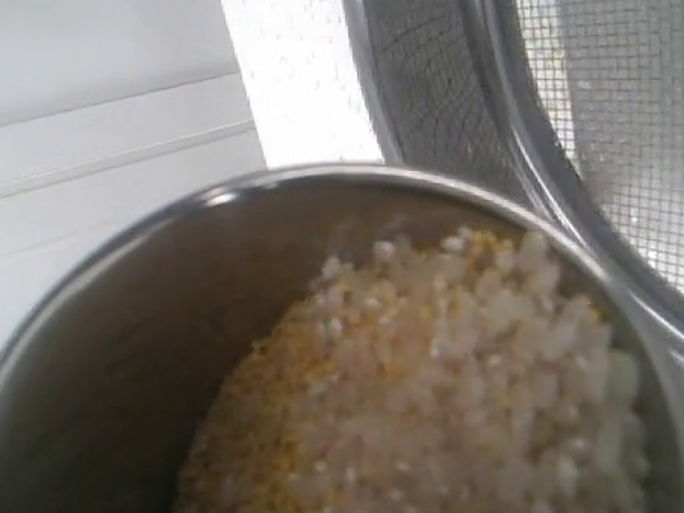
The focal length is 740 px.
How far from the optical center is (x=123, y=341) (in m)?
0.095

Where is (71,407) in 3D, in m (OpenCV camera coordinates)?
(-0.032, 0.018, 0.090)

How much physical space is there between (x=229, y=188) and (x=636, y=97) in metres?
0.132

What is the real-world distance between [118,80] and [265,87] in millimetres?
469

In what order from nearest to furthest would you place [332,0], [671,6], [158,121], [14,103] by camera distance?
[671,6], [332,0], [14,103], [158,121]

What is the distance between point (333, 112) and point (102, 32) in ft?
1.779

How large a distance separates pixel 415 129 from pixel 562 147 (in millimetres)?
42

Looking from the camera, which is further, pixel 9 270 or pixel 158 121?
pixel 158 121

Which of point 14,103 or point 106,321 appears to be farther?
point 14,103

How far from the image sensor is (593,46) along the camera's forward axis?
0.190 m

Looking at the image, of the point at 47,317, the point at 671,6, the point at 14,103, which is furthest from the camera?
the point at 14,103

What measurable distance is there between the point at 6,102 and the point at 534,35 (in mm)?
674

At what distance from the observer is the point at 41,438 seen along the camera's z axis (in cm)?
8.6

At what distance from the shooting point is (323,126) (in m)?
0.345

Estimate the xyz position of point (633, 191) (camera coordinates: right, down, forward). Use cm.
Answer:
(7.5, -1.7, 19.3)

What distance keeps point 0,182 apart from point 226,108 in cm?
25.4

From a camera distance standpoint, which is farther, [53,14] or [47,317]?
[53,14]

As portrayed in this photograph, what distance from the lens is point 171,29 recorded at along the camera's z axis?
0.819 metres

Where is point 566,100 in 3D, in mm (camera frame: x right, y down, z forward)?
(60, -41, 198)

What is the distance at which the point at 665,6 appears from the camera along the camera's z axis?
6.88 inches

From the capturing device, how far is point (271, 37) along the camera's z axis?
36.1cm

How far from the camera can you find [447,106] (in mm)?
191

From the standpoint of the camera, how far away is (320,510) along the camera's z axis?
81mm
